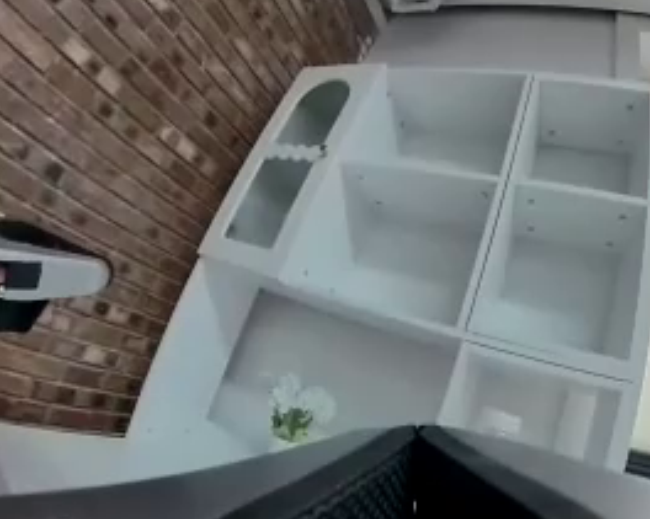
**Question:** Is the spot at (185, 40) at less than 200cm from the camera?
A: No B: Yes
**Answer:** B

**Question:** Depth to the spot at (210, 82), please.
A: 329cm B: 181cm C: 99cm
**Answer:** C

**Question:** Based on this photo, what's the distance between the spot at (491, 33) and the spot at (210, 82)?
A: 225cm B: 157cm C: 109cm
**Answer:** C

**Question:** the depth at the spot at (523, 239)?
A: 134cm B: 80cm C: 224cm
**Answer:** B

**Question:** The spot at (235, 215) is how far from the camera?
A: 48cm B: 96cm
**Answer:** B

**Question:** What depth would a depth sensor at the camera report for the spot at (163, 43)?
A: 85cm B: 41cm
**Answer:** A

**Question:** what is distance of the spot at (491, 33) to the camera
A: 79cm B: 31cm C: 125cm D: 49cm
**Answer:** C

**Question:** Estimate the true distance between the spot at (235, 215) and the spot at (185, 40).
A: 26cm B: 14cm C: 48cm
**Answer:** C

